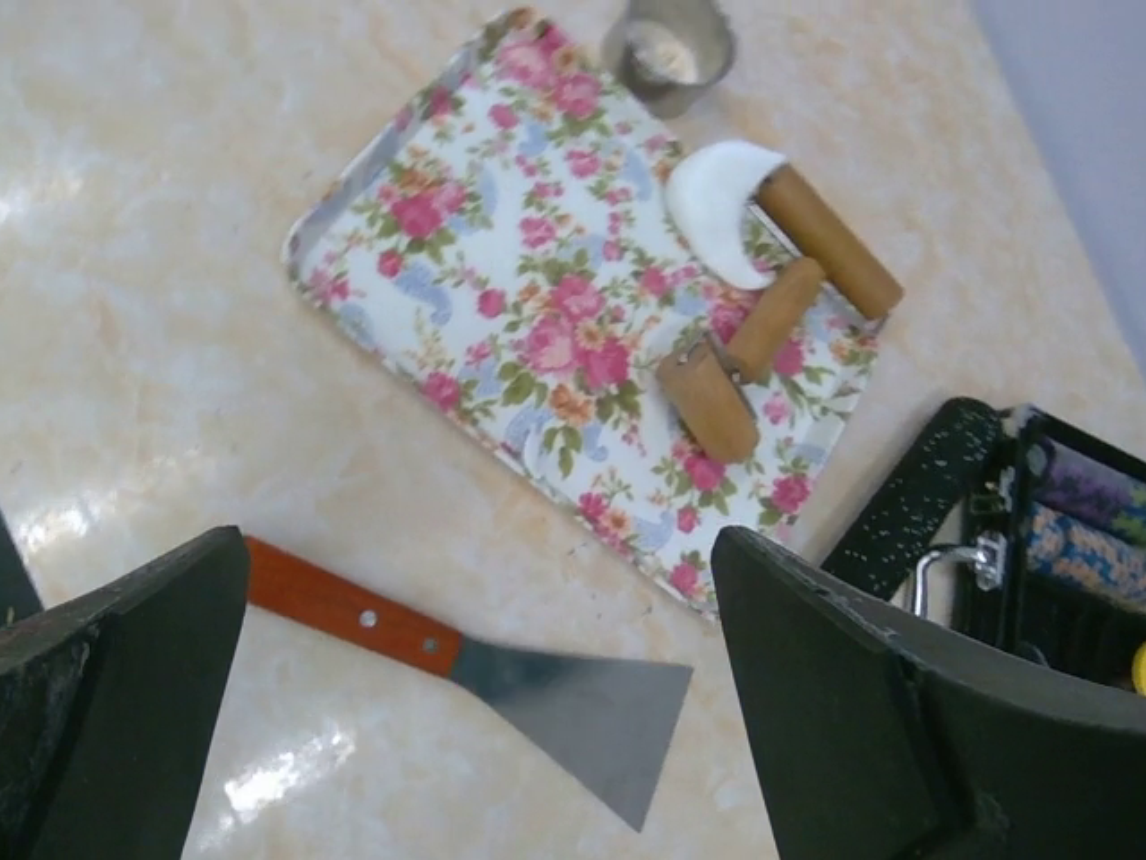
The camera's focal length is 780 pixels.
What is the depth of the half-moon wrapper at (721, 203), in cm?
41.6
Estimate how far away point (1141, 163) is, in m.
0.529
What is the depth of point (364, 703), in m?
0.346
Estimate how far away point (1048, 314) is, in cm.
54.7
